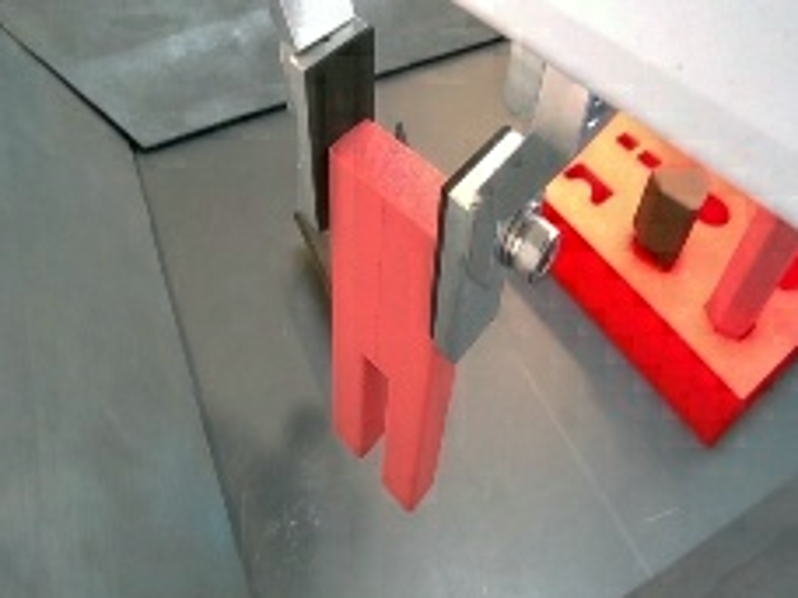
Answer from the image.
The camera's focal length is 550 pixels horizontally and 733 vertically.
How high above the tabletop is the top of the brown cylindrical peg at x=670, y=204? 100 millimetres.
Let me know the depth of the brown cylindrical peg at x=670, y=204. 401 millimetres.
